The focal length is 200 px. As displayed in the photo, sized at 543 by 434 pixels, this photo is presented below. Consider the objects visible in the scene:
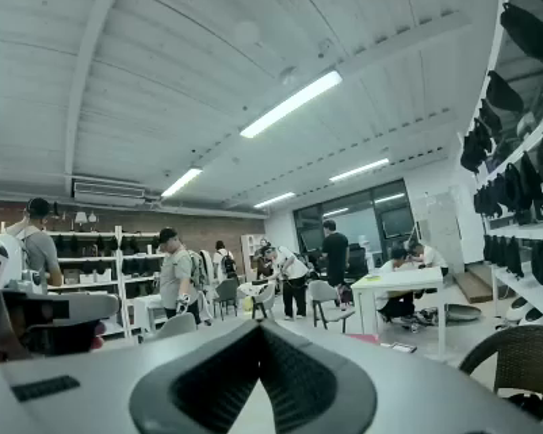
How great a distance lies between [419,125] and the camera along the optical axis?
2915 millimetres

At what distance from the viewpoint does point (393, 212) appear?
4.813 m

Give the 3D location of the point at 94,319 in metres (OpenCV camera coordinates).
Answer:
(-0.175, 0.102, 0.148)

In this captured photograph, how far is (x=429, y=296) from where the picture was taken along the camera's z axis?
2914 millimetres

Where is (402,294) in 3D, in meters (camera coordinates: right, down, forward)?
(1.660, 0.961, 2.233)

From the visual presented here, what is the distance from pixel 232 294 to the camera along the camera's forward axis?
3780mm

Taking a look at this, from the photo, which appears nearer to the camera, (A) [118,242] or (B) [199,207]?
(A) [118,242]

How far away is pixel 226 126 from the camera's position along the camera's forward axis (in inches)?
100.82

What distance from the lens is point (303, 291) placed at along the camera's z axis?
3.374m

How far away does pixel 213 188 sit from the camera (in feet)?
15.289

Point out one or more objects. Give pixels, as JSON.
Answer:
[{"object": "brown wicker chair", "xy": [528, 371]}]

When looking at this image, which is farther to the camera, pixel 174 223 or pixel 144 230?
pixel 174 223

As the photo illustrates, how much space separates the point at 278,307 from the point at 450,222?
4.147 meters

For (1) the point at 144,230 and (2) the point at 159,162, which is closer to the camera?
(2) the point at 159,162

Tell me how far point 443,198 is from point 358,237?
89.51 inches

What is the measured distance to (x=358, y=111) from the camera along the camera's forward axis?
2595 mm

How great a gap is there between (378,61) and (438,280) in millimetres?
1981

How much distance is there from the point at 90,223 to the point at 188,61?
10.542 feet
